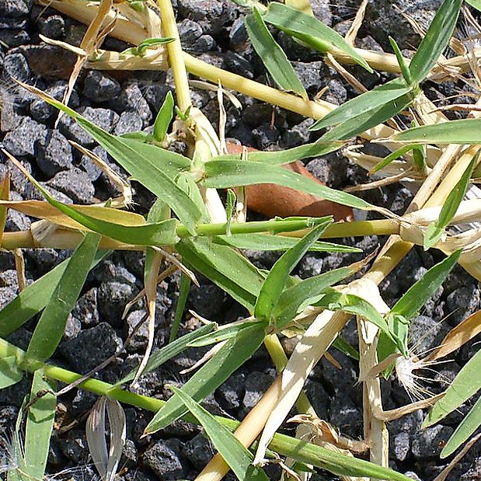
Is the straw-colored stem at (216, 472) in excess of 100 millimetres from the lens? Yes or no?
Yes
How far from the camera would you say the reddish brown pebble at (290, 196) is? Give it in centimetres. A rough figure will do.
Somewhere near 23 centimetres.
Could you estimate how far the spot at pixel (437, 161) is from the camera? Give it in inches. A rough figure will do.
9 inches or so.
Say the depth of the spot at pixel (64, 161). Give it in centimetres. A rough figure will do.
Maybe 23 centimetres.
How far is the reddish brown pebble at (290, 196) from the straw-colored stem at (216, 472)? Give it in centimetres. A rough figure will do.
Just about 5 centimetres.
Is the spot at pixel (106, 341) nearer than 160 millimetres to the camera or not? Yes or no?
No
